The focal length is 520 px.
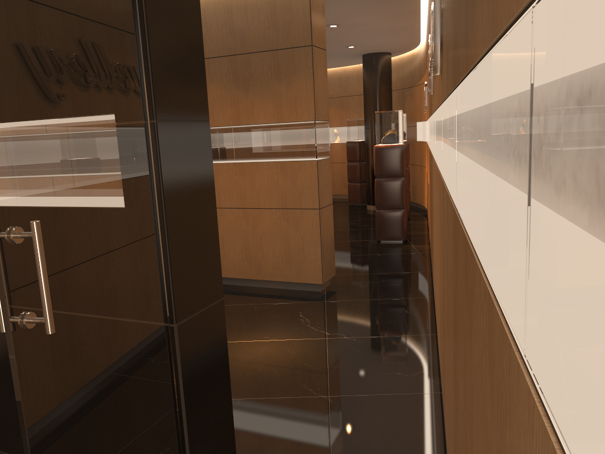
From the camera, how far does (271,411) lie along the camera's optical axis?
131 inches

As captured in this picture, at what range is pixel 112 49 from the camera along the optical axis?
6.20 ft

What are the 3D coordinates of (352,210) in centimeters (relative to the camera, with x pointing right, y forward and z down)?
(111, 1160, -36)

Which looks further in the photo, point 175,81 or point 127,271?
point 175,81

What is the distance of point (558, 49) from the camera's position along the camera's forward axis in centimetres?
45

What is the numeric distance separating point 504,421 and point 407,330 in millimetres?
3915

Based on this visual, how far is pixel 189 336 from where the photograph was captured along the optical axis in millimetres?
2388

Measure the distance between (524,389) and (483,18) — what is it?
0.66 metres

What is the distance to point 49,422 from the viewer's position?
1.55 m

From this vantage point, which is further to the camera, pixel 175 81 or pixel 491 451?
pixel 175 81

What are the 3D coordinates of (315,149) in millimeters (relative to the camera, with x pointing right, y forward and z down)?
(133, 5470, -811)

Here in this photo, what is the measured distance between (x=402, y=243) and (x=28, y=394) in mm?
6966

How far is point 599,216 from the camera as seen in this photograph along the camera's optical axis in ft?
1.16

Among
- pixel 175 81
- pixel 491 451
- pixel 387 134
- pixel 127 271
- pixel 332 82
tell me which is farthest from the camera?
pixel 332 82

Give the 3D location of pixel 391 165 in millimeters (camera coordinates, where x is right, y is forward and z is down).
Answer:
(1336, 7874, -919)

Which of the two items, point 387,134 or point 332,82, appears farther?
point 332,82

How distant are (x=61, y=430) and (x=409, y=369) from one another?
2723mm

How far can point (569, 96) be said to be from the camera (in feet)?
1.39

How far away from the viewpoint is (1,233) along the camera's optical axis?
1382 millimetres

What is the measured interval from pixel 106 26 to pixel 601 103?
186cm

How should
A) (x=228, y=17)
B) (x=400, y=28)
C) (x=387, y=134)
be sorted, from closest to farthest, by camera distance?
1. (x=228, y=17)
2. (x=387, y=134)
3. (x=400, y=28)

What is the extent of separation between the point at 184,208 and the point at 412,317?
312cm

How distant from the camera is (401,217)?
7990 millimetres
